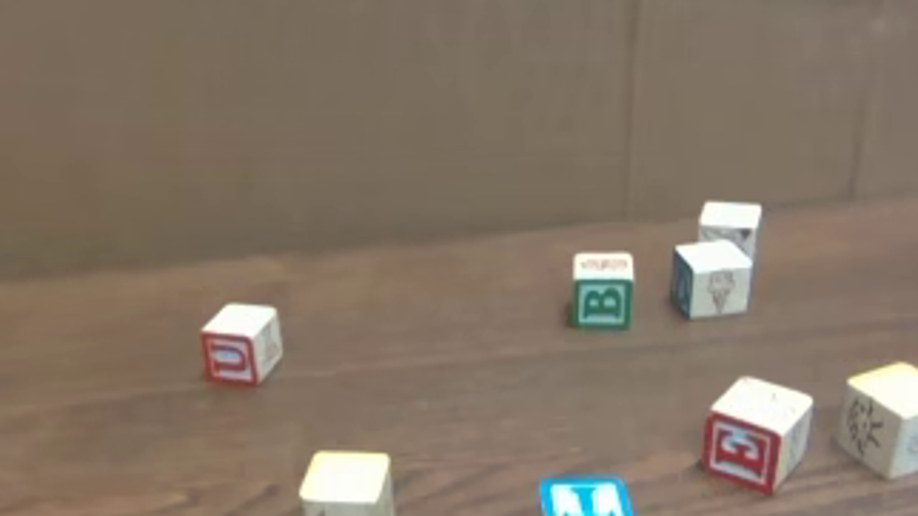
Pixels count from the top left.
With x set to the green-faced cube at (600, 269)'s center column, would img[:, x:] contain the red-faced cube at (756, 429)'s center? yes
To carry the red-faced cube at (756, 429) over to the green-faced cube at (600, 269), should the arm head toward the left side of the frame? yes
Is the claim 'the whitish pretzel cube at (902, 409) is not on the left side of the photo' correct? yes
